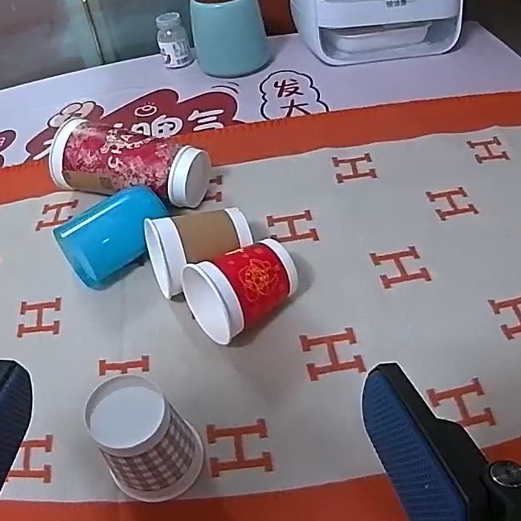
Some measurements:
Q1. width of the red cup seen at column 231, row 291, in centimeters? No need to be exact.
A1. About 6 cm

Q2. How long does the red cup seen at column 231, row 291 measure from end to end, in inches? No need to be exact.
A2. About 4 in

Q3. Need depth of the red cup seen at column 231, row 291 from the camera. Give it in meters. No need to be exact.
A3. About 0.39 m

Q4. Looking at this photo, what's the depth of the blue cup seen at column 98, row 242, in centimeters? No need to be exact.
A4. About 47 cm

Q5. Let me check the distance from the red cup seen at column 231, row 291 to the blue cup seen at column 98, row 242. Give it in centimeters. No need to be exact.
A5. About 15 cm

